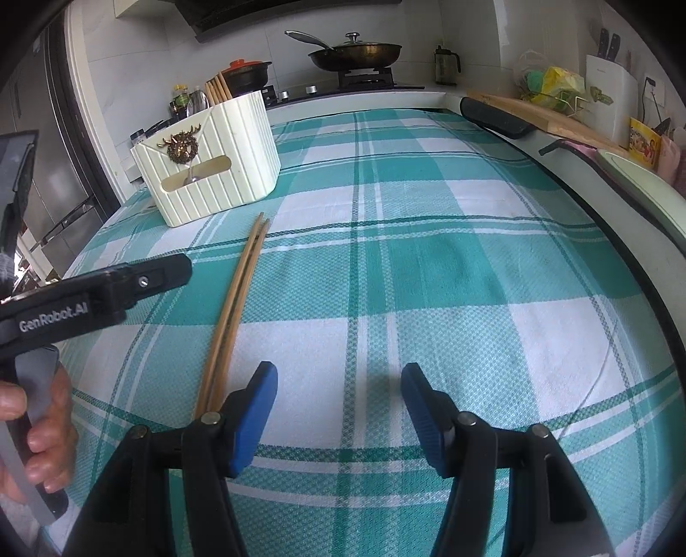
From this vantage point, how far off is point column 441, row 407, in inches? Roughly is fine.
Maybe 3 inches.
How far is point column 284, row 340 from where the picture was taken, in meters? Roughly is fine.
Roughly 0.15 meters from the viewpoint.
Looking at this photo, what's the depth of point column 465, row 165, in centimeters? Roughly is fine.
It's roughly 27 centimeters from the lens.
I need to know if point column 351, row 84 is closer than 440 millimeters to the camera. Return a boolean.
False
